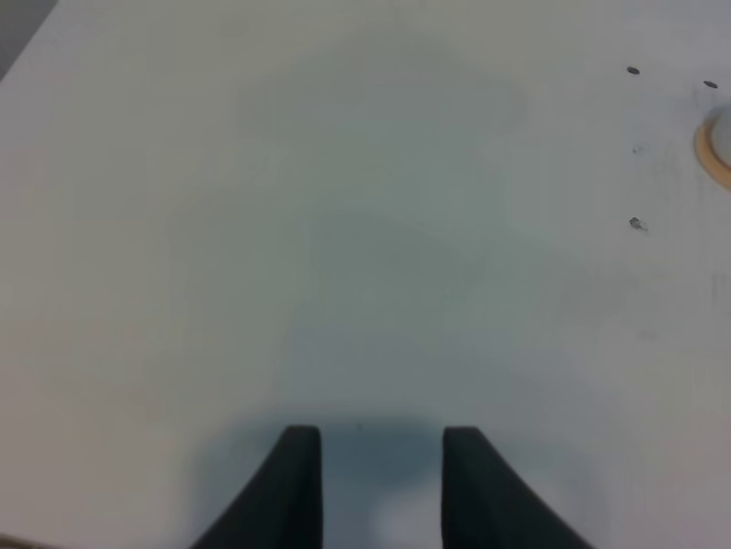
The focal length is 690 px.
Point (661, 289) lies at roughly 38.8 cm from the camera.
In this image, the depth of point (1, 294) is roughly 36.3 cm.
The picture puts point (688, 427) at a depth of 34.5 cm.
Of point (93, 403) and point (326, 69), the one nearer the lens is point (93, 403).
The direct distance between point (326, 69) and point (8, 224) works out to 22.1 cm.
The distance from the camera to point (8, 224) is 38.7 cm.
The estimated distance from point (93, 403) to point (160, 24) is 28.3 cm.
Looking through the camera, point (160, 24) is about 48.9 cm away.
